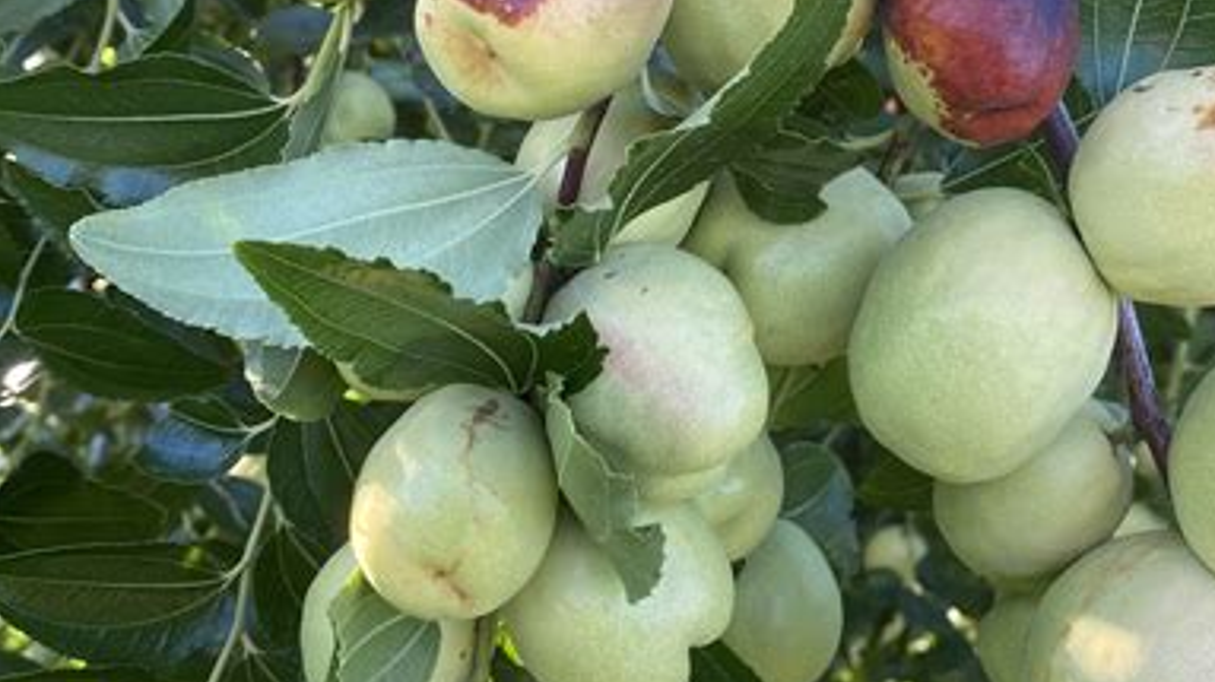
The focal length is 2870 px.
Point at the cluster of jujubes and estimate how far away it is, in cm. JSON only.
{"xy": [835, 277], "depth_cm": 37.6}
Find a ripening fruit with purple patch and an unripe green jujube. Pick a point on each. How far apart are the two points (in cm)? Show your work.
Ripening fruit with purple patch: pixel (978, 14), depth ~ 34.5 cm
Unripe green jujube: pixel (978, 337), depth ~ 35.0 cm
Difference across the image ~ 3.9 cm
Depth difference = 35.0 - 34.5 = 0.5 cm
Straight-line distance = sqrt(difference across the image**2 + depth difference**2) = sqrt(3.9**2 + 0.5**2) = 3.9 cm
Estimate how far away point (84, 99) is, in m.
0.377
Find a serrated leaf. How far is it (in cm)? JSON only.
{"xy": [318, 214], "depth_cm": 33.6}
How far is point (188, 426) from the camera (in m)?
0.459
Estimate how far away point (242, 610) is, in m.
0.450
